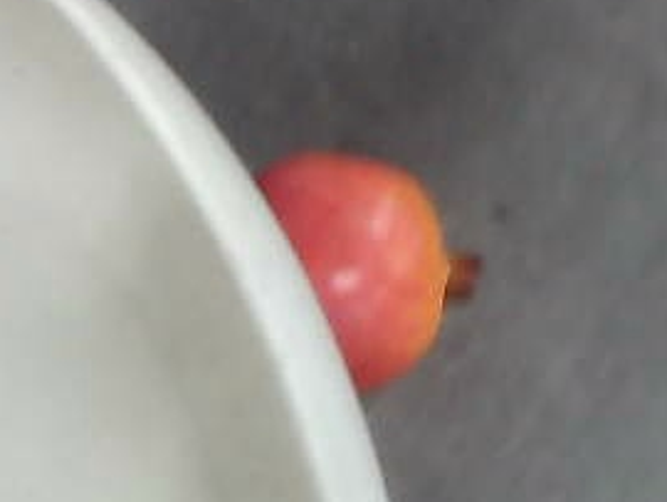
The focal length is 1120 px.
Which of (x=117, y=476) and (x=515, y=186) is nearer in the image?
(x=117, y=476)

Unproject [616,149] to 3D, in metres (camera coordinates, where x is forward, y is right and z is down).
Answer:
(0.422, 0.106, -0.038)

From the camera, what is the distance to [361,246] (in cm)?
34.1

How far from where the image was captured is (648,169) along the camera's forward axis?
0.418m

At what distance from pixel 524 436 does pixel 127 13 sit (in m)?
0.228

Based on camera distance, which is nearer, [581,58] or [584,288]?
[584,288]

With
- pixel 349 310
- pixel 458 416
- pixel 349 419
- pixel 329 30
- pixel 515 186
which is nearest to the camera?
pixel 349 419

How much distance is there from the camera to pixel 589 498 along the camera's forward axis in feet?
1.222

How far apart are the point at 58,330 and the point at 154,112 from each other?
54mm

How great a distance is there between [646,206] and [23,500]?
0.305m

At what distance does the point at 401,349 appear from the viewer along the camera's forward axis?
0.355 metres

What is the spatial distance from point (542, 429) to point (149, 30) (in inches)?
8.61

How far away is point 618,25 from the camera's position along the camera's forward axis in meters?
0.442

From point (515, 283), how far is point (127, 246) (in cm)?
28.0

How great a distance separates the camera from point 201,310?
13.4 cm

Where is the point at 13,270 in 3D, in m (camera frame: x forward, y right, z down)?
(0.155, -0.043, 0.003)

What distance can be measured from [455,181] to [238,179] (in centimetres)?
31.9

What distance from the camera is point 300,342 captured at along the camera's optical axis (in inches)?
3.88

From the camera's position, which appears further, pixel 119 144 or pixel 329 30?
pixel 329 30

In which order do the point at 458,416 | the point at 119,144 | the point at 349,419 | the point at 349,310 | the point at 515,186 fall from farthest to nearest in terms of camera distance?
the point at 515,186
the point at 458,416
the point at 349,310
the point at 119,144
the point at 349,419

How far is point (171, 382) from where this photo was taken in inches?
5.52

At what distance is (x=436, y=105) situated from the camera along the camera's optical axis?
0.434 meters

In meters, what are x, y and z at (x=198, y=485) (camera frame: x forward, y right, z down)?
(0.138, -0.017, 0.029)
